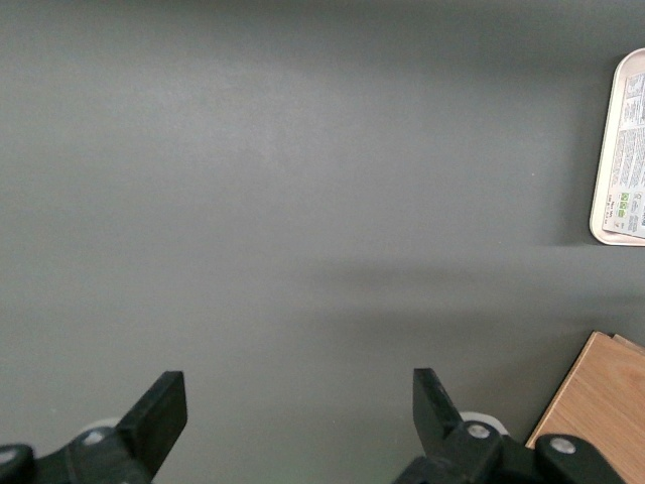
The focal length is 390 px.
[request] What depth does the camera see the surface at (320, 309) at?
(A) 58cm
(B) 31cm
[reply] A
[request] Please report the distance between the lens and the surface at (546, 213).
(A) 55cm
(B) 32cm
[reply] A
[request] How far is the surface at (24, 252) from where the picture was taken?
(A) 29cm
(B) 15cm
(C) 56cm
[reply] C
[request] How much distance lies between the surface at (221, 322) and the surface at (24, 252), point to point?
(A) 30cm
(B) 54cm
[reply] A
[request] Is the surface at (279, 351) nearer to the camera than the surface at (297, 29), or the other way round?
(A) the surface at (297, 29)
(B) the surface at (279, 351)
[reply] A
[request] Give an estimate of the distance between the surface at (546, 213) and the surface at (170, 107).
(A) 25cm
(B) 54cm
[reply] B
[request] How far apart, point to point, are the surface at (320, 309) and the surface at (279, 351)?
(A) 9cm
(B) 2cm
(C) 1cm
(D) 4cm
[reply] A
